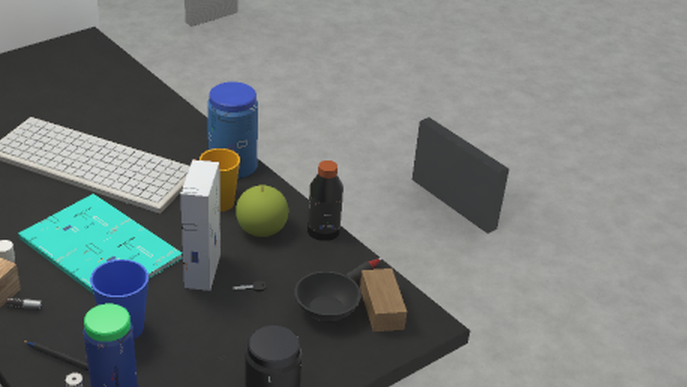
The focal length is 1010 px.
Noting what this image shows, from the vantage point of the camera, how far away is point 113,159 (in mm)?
1741

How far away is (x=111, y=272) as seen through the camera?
140.7 cm

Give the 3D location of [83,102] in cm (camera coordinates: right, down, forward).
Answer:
(-49.8, -17.4, 191.7)

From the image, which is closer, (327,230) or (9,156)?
(327,230)

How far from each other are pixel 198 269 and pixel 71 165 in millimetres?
381

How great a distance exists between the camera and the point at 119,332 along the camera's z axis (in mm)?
1216

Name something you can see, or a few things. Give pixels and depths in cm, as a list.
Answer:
- keyboard (92,164): 172.5 cm
- box (201,224): 143.3 cm
- jar (234,123): 167.0 cm
- block (383,300): 146.4 cm

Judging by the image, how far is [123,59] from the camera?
2.062 metres

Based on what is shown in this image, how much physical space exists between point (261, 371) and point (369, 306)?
0.833ft

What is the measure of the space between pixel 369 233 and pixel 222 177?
1.378 m

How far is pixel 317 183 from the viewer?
1.574 m

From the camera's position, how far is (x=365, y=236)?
294.9 centimetres

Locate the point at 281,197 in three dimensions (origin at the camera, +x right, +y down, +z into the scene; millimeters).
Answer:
(-98, 6, 1597)

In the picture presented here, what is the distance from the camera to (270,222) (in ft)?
5.173

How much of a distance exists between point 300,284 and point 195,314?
0.527ft

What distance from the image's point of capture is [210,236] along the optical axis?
57.47 inches
